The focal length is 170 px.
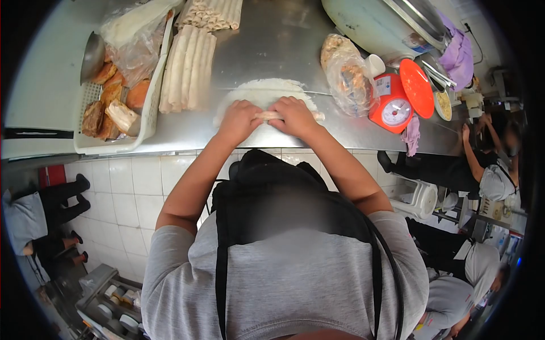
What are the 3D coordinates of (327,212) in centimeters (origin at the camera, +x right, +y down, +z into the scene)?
(7.4, 5.4, 19.9)

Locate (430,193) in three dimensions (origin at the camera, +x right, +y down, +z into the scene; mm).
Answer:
(1205, 183, 834)

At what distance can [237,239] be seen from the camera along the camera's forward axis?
17.0cm

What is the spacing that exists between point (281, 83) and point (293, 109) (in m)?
0.106

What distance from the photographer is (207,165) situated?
306 millimetres

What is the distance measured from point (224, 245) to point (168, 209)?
167 mm

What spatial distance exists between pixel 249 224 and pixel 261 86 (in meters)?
0.332

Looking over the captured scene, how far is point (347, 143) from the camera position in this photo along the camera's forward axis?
1.446 feet

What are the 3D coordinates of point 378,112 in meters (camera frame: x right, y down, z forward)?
(0.319, -0.161, 0.403)

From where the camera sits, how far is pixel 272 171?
0.362 metres

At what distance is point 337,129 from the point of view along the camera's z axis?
0.433 m

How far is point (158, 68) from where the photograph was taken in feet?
0.844

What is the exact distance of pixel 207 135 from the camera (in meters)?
0.401

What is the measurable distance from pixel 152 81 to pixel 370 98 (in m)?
0.564

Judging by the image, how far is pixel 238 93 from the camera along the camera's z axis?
38.7cm

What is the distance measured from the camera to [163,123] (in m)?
0.360

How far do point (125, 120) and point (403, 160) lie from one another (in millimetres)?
1780

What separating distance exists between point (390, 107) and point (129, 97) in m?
0.713
